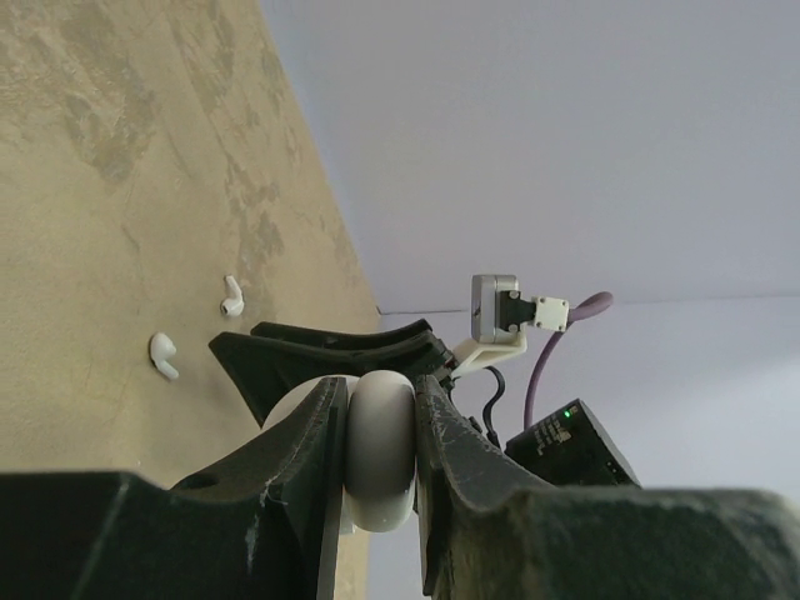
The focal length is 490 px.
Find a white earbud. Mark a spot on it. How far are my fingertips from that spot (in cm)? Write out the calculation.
Where the fingertips would meet: pixel (379, 386), depth ≈ 14.8 cm
White earbud: pixel (163, 349), depth ≈ 28.7 cm
Forward = object depth - fingertip depth = 28.7 - 14.8 = 13.9 cm
Right of the fingertips ≈ -13.6 cm
Down from the fingertips ≈ 0.2 cm
Straight-line distance = √(forward² + right² + down²) = √(13.9² + (-13.6)² + 0.2²) = 19.4 cm
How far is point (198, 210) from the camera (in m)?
0.346
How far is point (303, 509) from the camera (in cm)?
7.9
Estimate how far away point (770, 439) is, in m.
0.859
